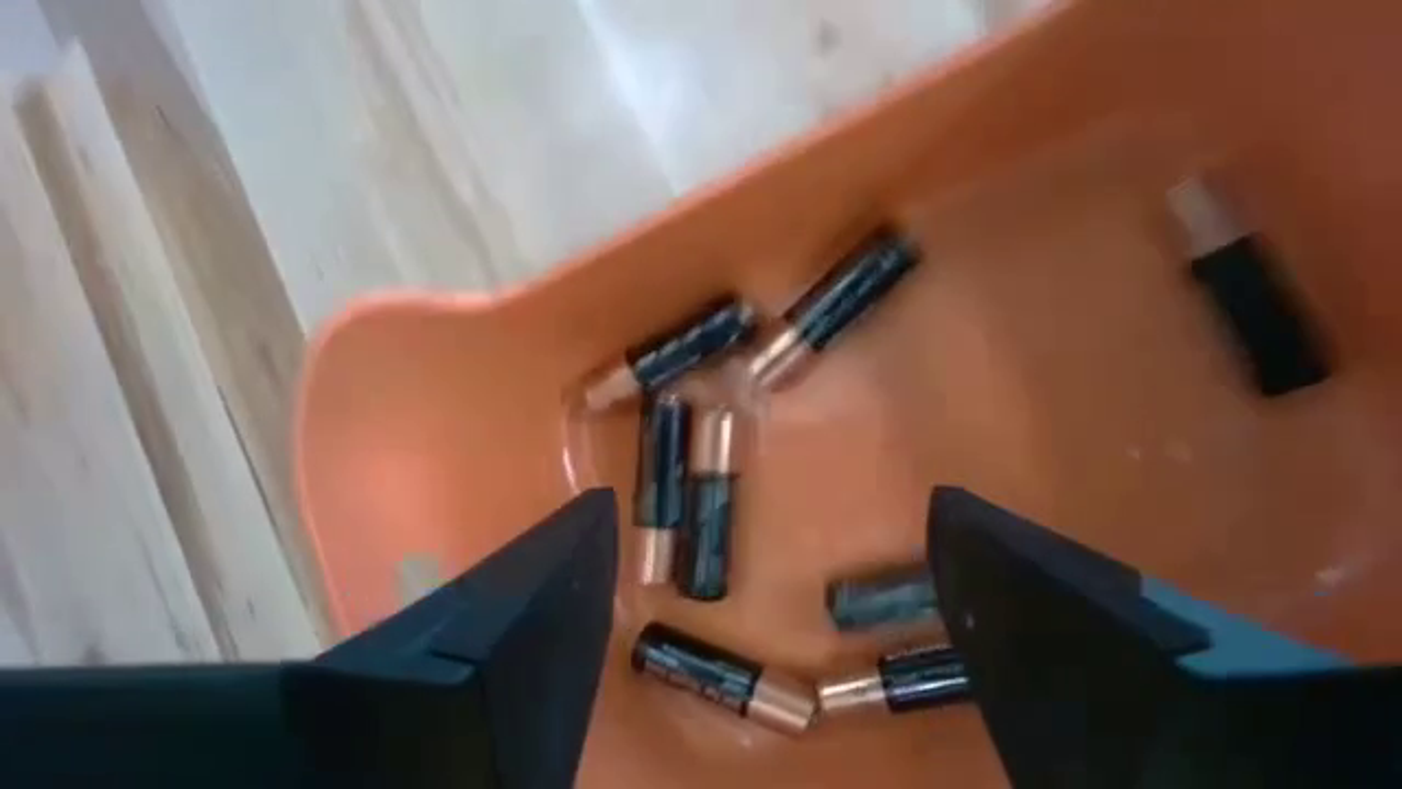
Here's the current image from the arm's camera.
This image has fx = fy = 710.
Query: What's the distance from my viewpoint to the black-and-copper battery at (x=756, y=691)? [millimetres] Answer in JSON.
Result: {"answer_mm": 178}
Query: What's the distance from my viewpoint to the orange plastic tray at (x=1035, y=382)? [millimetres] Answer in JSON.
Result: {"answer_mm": 167}
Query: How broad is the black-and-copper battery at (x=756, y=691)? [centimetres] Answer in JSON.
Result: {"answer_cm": 1.3}
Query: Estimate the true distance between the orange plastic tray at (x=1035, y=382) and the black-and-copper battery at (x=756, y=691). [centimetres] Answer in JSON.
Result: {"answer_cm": 10.1}
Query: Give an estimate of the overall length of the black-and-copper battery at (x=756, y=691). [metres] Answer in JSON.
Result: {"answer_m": 0.049}
